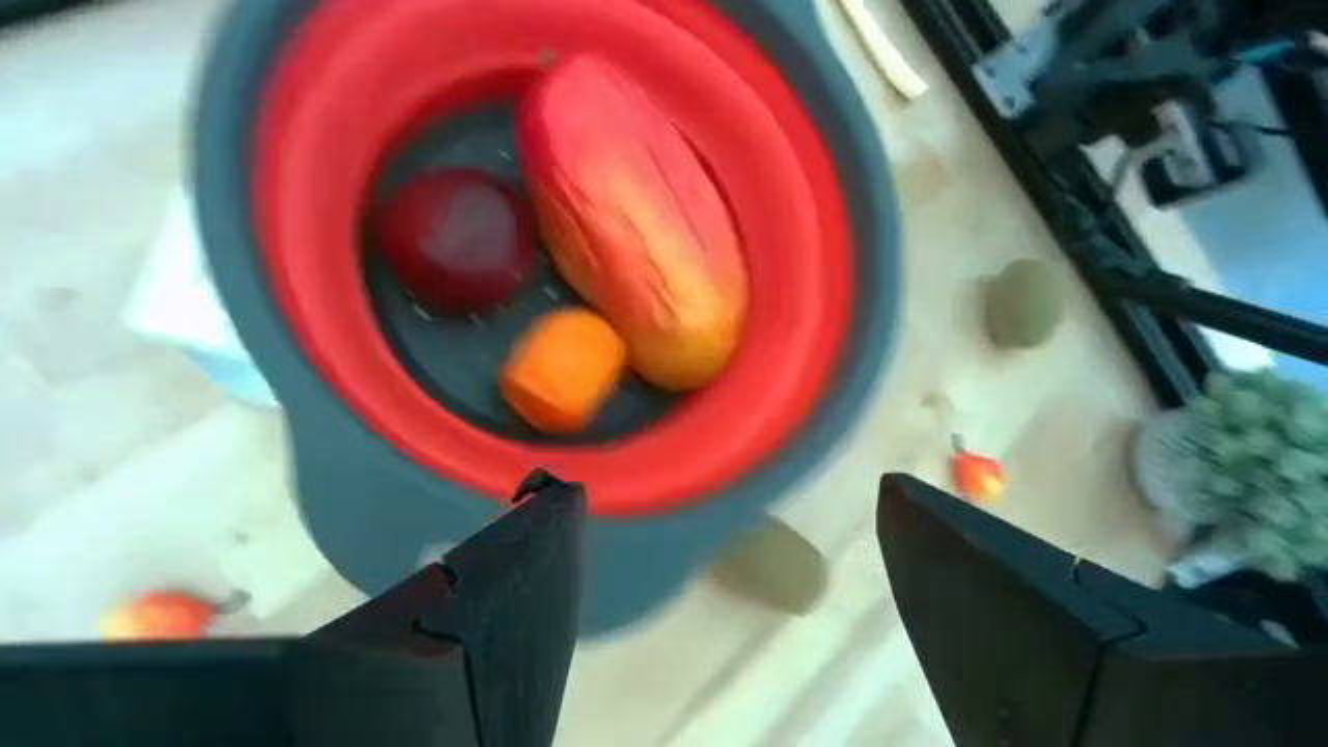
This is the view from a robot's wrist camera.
> The dark red ball @ x=453, y=239: how wide (inches)?
1.9 inches
